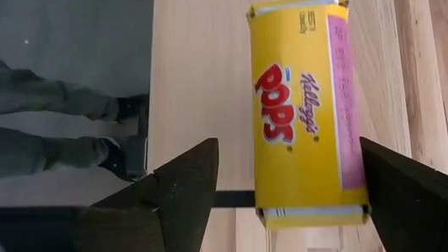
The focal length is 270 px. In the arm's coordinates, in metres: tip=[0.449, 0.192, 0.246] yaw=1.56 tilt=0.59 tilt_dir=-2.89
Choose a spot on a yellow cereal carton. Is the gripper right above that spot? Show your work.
Yellow cereal carton: pixel (310, 184)
Going straight down, the gripper lands at: (289, 148)
Offset right in the picture: about 0.008 m
Offset up in the picture: about -0.012 m
Picture right, in the arm's axes = (cos(yaw), sin(yaw)) = (cos(1.56), sin(1.56)) = (0.011, 1.000)
Picture up, in the arm's axes = (-sin(yaw), cos(yaw)) = (-1.000, 0.011)
Move = offset right * picture right + offset up * picture up = 0.008 * (0.011, 1.000) + (-0.012) * (-1.000, 0.011) = (0.012, 0.008) m
New position = tip + move = (0.449, 0.192) + (0.012, 0.008) = (0.461, 0.200) m
Distance to move = sqrt(0.012^2 + 0.008^2) = 0.014 m
Lined up (within 0.02 m)? 0.014 < 0.02, so yes
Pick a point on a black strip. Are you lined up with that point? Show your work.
Black strip: pixel (229, 198)
Going straight down, the gripper lands at: (289, 148)
Offset right in the picture: about -0.044 m
Offset up in the picture: about -0.029 m
Picture right, in the arm's axes = (cos(yaw), sin(yaw)) = (cos(1.56), sin(1.56)) = (0.011, 1.000)
Picture up, in the arm's axes = (-sin(yaw), cos(yaw)) = (-1.000, 0.011)
Move = offset right * picture right + offset up * picture up = -0.044 * (0.011, 1.000) + (-0.029) * (-1.000, 0.011) = (0.029, -0.044) m
New position = tip + move = (0.449, 0.192) + (0.029, -0.044) = (0.478, 0.148) m
Distance to move = sqrt(0.029^2 + (-0.044)^2) = 0.053 m
Lined up (within 0.02 m)? 0.053 >= 0.02, so no
